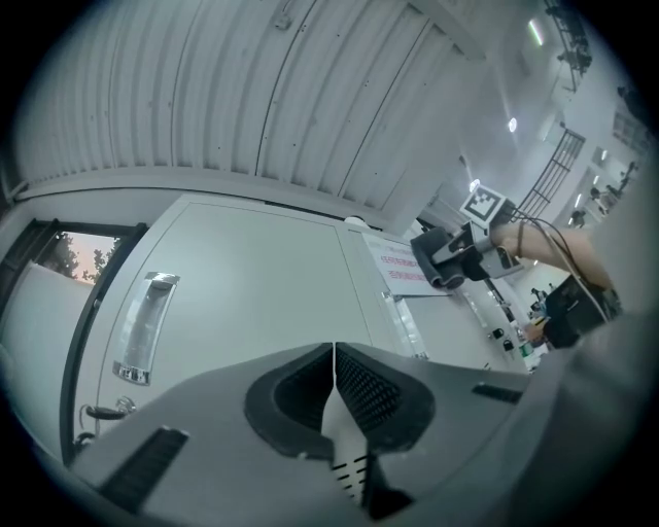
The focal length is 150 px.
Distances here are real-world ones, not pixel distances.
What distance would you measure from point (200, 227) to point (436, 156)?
4.972ft

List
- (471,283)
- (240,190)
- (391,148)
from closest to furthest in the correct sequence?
(471,283)
(240,190)
(391,148)

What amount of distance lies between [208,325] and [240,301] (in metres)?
0.038

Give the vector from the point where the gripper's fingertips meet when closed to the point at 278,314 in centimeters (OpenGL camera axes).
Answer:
(-6.0, 0.4, -3.5)

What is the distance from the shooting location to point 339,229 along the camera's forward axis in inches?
11.80

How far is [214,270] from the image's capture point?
14.7 cm

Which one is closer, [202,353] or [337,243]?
[202,353]

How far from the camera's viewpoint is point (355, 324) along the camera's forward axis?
0.169m

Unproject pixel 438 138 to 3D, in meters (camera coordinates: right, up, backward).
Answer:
(0.847, 1.002, -0.886)

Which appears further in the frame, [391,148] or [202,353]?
[391,148]

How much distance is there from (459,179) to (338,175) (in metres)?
4.470

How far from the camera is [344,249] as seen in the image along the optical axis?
25.9cm

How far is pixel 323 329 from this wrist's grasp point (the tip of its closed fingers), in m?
0.047

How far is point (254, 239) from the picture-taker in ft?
0.656

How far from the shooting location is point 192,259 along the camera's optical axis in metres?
0.142

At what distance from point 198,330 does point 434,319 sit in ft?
1.026

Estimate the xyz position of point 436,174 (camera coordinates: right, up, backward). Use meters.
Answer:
(0.856, 0.737, -1.027)

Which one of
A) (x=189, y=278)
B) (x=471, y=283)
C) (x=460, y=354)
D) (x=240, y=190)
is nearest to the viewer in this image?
(x=189, y=278)

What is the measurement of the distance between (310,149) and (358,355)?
4.410ft

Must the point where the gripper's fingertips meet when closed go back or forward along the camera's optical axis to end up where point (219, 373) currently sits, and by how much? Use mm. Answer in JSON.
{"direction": "back", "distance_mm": 53}

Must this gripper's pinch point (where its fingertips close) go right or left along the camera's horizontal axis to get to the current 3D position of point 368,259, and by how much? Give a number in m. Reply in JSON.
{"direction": "right", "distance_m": 0.056}

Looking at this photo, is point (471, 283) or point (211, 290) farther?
point (471, 283)

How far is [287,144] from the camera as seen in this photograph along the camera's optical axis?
3.167ft

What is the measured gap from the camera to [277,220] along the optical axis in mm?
246

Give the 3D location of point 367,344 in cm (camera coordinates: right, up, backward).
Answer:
(3.9, -8.7, -15.6)

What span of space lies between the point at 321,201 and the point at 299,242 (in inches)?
42.08

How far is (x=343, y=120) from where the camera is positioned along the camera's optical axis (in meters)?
0.897
